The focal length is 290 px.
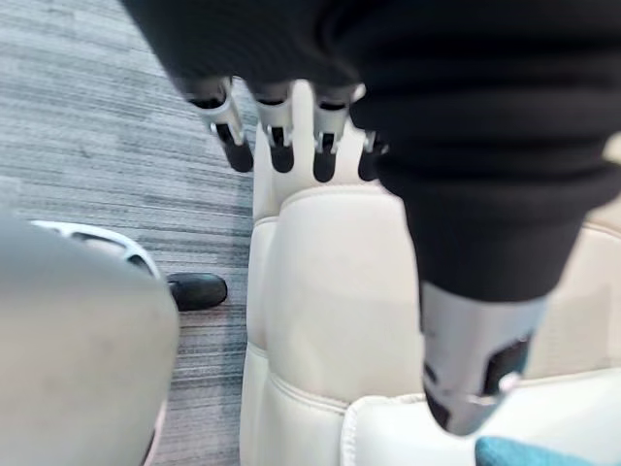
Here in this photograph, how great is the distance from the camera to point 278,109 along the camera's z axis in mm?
132

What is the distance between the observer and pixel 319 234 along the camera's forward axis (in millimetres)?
251

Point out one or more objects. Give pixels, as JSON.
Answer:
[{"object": "cushion", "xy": [524, 454]}]

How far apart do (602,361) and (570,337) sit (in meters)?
0.082

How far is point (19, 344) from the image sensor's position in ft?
0.443

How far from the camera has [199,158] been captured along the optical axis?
22.94 inches

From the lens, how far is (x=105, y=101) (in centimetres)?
53.8

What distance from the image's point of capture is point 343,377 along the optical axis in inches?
9.50

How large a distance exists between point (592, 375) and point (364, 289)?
319 millimetres

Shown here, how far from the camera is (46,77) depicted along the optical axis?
50.9cm

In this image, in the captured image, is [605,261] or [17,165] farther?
[17,165]

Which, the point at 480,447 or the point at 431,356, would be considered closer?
the point at 431,356

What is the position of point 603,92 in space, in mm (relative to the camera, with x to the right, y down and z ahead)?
(40, -21, 40)

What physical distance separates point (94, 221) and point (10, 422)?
0.477 m

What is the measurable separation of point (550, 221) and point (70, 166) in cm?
66.8

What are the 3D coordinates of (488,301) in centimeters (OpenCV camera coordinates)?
(3.3, 1.2, 5.8)

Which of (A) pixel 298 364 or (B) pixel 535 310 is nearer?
(B) pixel 535 310

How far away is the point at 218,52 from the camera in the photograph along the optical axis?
0.221 feet
